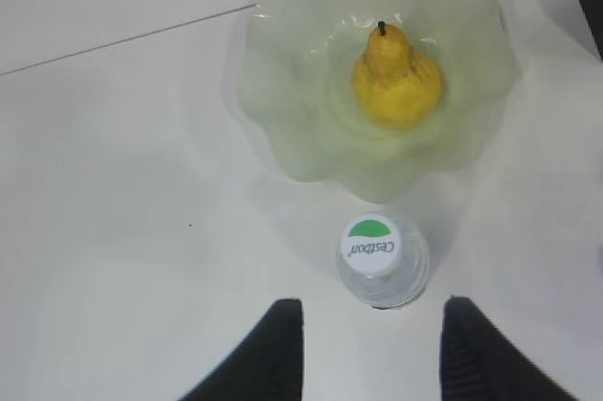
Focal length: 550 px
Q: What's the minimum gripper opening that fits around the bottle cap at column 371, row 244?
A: 1.2 in
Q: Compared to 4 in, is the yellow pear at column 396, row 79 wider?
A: No
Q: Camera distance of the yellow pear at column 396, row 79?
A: 16.3 in
